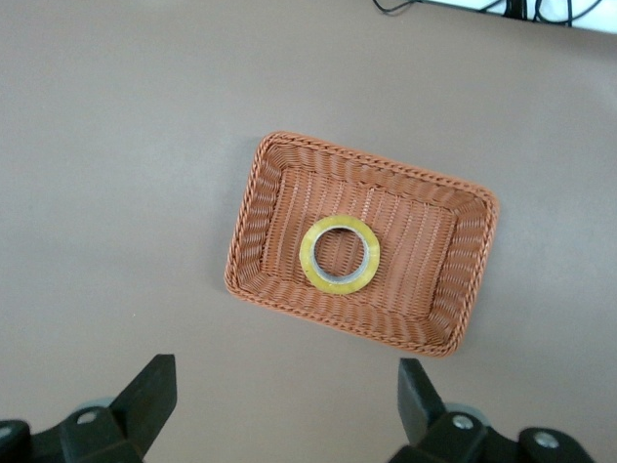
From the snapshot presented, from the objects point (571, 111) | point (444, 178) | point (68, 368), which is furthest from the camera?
point (68, 368)

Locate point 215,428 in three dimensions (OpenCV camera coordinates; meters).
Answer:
(-0.151, 0.320, 0.608)

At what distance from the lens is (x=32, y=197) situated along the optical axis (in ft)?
2.047

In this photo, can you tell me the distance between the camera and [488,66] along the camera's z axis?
22.32 inches

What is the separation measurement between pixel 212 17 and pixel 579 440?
86.5 cm

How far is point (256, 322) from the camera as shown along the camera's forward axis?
601mm

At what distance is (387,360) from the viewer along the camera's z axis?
1.923 feet

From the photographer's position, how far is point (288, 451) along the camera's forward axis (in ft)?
1.967

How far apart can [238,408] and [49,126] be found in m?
0.554

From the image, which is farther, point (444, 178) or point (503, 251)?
point (503, 251)

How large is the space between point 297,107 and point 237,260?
9.93 inches

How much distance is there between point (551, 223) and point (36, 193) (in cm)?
81.8

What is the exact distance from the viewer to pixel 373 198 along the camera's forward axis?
580 mm

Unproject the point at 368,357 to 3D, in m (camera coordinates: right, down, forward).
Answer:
(0.094, 0.198, 0.588)

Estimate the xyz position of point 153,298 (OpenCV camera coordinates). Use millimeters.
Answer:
(-251, 109, 612)

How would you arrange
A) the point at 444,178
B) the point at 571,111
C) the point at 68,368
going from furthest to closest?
the point at 68,368, the point at 571,111, the point at 444,178

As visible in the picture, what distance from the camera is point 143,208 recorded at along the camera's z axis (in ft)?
2.003

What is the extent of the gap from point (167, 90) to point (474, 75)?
478 mm

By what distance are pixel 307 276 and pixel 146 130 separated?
0.347m

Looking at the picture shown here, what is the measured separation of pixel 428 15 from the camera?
0.573m

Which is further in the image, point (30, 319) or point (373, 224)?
point (30, 319)

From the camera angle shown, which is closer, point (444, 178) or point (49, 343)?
point (444, 178)

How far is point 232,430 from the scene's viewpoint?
1.988ft
